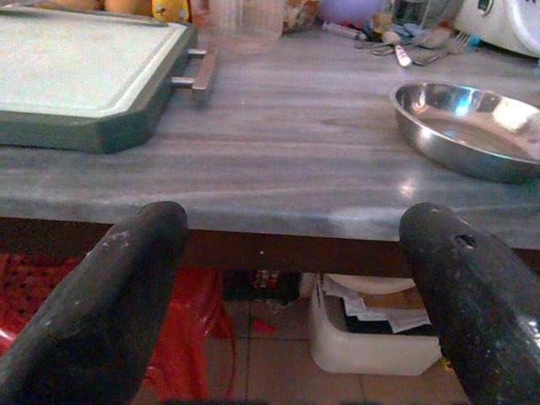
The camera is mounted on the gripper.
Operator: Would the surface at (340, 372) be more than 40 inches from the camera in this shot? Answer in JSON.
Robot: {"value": false}
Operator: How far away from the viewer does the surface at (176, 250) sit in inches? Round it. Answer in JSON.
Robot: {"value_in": 4}
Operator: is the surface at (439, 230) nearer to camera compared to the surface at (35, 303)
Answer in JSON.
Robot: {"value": true}
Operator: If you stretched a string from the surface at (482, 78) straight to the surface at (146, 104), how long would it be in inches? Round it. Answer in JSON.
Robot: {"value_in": 17}
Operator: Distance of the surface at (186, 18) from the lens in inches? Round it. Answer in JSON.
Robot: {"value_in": 18}
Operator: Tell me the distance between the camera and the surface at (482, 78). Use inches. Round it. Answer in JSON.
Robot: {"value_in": 18}
